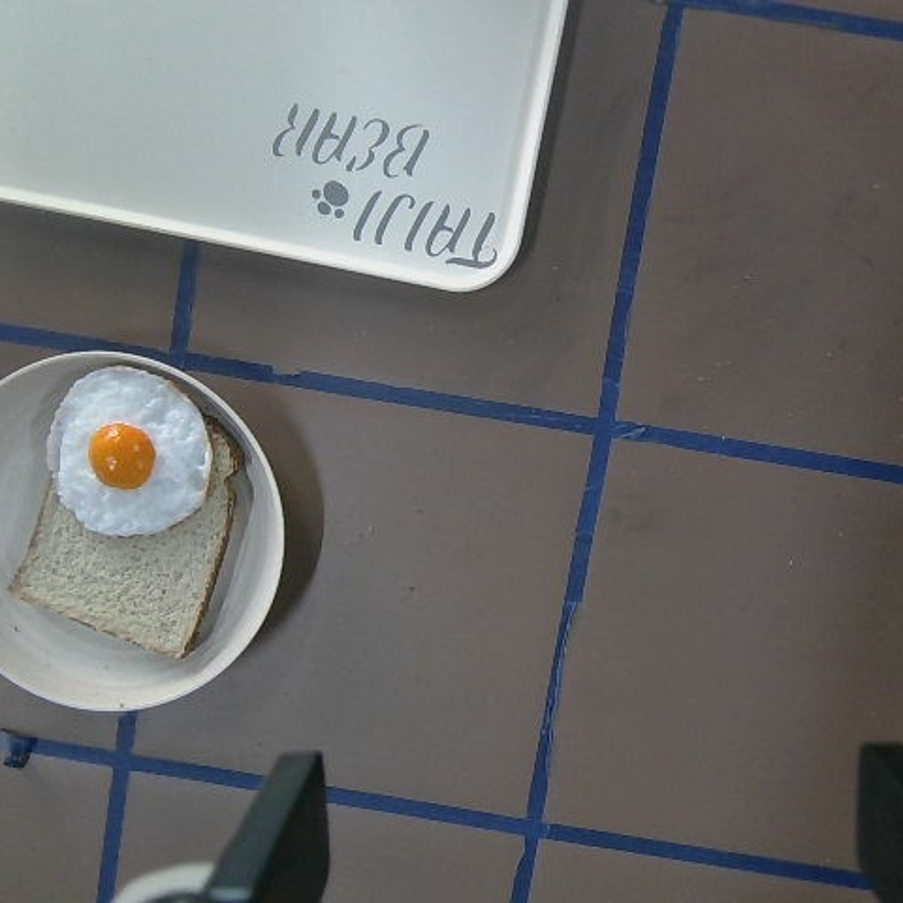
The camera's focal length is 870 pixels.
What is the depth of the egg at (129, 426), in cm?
46.6
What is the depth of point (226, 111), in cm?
47.8
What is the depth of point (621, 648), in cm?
50.0
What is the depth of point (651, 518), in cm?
49.3
